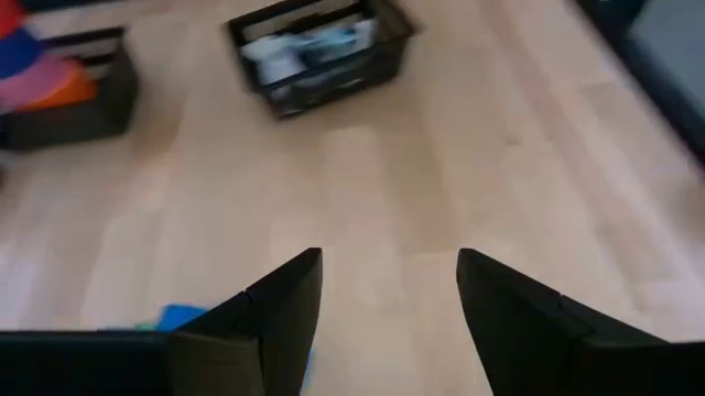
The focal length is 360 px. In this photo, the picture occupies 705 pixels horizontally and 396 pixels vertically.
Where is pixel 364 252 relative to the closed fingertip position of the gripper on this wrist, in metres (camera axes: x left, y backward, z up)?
(0.004, -0.153, -0.018)

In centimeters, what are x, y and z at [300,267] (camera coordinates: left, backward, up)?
(1.4, -8.8, -1.6)

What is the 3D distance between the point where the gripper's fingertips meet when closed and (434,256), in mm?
154

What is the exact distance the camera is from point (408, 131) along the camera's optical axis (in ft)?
1.044

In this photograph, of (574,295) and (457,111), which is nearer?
(574,295)

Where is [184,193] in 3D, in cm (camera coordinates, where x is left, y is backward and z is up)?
(14.8, -30.7, 0.8)

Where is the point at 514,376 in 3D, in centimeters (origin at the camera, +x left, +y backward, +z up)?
(-3.3, -7.4, -3.7)

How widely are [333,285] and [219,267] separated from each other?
3.48 inches

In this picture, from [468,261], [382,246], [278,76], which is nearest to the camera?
[468,261]

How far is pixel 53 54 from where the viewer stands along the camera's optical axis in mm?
317

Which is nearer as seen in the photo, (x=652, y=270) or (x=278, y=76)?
(x=652, y=270)

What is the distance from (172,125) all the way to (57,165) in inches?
4.47

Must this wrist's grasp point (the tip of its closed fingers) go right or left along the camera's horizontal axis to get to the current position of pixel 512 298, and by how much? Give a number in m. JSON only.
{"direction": "right", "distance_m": 0.023}

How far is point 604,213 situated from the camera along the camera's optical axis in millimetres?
258

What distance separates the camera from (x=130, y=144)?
1.135 ft

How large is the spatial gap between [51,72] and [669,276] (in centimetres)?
50.7

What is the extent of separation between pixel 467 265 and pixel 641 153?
27.7cm

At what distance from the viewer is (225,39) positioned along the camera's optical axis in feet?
1.387

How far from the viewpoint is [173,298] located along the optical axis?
0.258 meters

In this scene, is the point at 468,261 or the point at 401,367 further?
the point at 401,367

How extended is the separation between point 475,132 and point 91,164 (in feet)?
1.173

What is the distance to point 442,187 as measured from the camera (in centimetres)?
28.4

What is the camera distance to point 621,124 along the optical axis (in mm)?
298

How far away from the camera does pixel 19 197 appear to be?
32.5cm

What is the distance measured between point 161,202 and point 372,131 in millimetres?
194

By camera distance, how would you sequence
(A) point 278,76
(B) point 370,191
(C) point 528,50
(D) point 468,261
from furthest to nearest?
(C) point 528,50 → (A) point 278,76 → (B) point 370,191 → (D) point 468,261

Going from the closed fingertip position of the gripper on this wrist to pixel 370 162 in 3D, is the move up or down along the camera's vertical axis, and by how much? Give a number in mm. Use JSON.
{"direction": "up", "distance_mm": 53}
